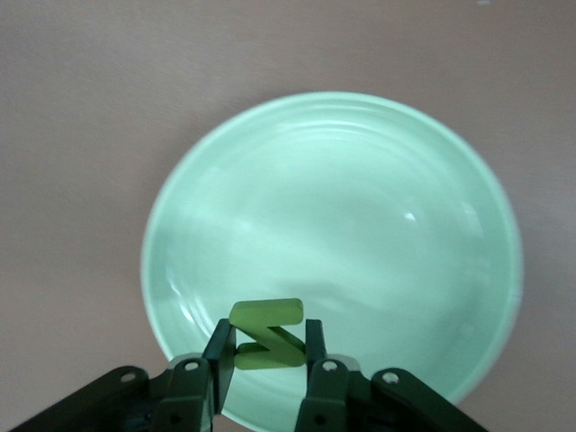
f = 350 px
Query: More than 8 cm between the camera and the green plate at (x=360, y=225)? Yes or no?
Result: Yes
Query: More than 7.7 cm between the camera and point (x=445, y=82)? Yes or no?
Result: Yes
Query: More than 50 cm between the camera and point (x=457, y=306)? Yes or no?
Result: No
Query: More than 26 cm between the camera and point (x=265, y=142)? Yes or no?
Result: No
